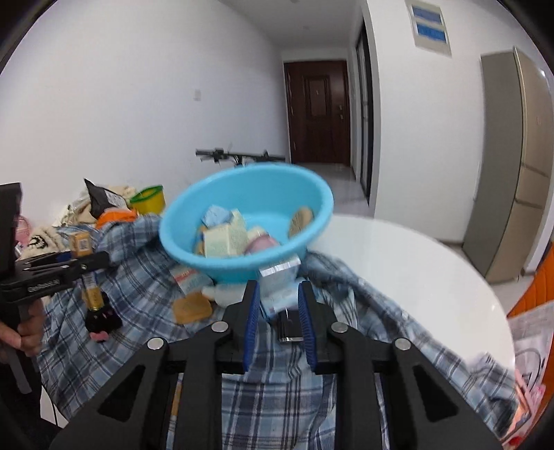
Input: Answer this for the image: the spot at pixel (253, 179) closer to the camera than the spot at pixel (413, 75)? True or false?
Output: True.
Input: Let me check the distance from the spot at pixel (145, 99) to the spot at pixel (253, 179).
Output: About 37.1 inches.
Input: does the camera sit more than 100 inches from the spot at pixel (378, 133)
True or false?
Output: False.
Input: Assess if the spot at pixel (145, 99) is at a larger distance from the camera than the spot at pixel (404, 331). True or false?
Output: True.
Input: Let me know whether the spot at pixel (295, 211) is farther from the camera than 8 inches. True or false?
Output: True.
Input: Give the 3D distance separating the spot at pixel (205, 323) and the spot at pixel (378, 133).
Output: About 64.9 inches.
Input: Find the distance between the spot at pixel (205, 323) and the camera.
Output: About 11.6 inches.
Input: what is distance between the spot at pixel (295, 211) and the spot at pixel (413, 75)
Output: About 58.6 inches.
